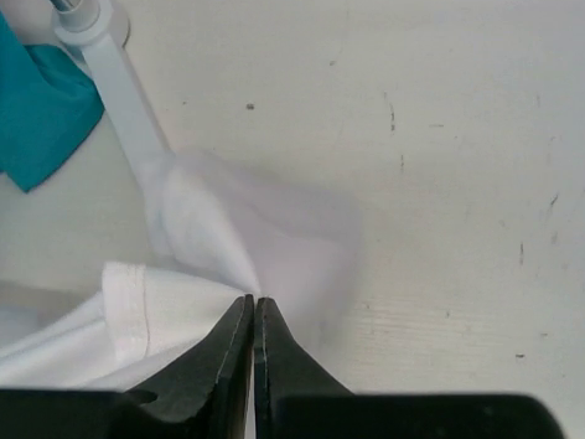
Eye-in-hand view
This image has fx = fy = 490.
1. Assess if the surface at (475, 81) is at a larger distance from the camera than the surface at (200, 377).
Yep
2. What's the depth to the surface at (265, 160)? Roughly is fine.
Approx. 15 in
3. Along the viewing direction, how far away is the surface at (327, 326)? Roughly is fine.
Approx. 13 in
